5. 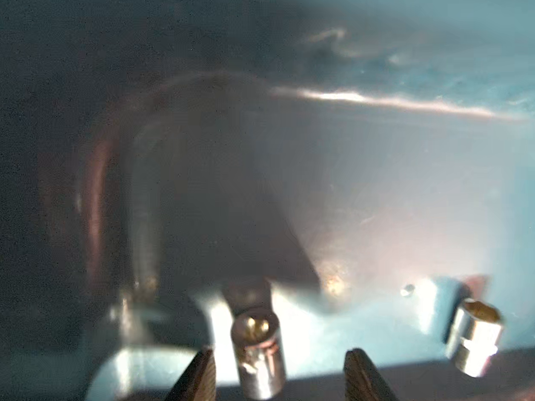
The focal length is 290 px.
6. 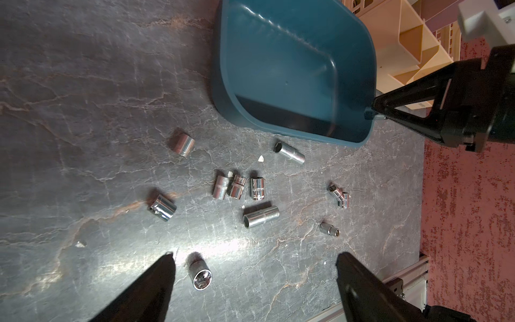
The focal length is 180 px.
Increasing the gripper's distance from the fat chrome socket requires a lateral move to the right.
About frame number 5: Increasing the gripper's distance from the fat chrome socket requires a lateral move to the left.
